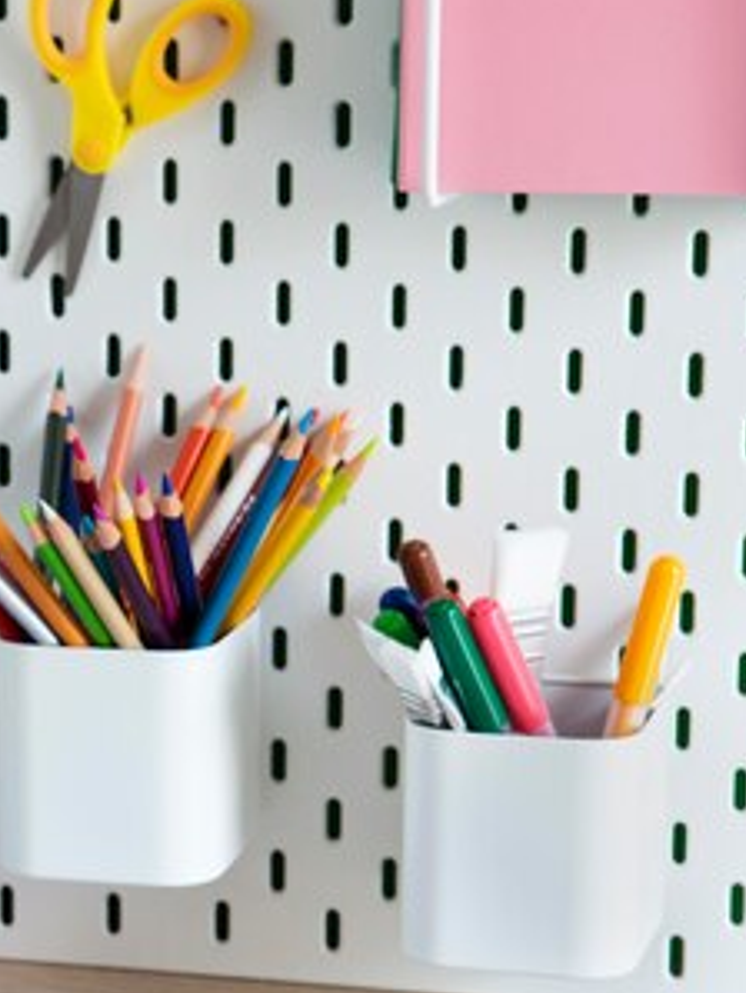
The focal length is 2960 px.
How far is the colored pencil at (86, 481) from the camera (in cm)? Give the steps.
Edge pixels: (76, 431), (92, 520)
Physical size across the view ~ 3.3 cm
Size in pixels = sqrt((92 - 76)**2 + (520 - 431)**2) = 90 px
Depth = focal length * physical size / size in pixels = 2960 * 3.3 / 90 = 108.5 cm
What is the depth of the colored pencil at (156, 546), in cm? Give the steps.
Edge pixels: (137, 475), (175, 628)
Physical size across the view ~ 5.7 cm
Size in pixels = sqrt((175 - 137)**2 + (628 - 475)**2) = 158 px
Depth = focal length * physical size / size in pixels = 2960 * 5.7 / 158 = 106.8 cm
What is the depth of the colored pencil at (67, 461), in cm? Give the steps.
Edge pixels: (70, 408), (76, 529)
Physical size across the view ~ 4.7 cm
Size in pixels = sqrt((76 - 70)**2 + (529 - 408)**2) = 121 px
Depth = focal length * physical size / size in pixels = 2960 * 4.7 / 121 = 115.0 cm
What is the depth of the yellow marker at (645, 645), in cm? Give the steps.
Edge pixels: (670, 554), (624, 737)
Physical size across the view ~ 6.7 cm
Size in pixels = sqrt((670 - 624)**2 + (737 - 554)**2) = 189 px
Depth = focal length * physical size / size in pixels = 2960 * 6.7 / 189 = 104.9 cm
